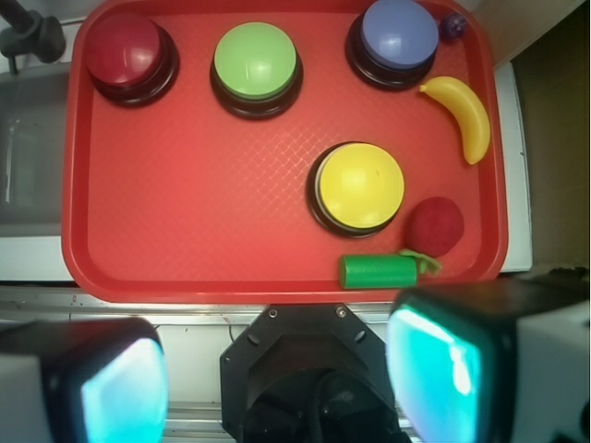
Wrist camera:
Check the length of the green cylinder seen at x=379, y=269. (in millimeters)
approx. 64 millimeters
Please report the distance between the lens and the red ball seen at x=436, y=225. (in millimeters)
approx. 254 millimeters
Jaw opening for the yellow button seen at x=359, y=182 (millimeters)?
approx. 72 millimeters
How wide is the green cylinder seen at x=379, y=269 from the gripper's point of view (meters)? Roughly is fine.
approx. 0.03 meters
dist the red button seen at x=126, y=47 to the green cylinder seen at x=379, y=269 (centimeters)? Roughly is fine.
approx. 29 centimeters
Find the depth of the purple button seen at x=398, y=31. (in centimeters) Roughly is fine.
approx. 25 centimeters
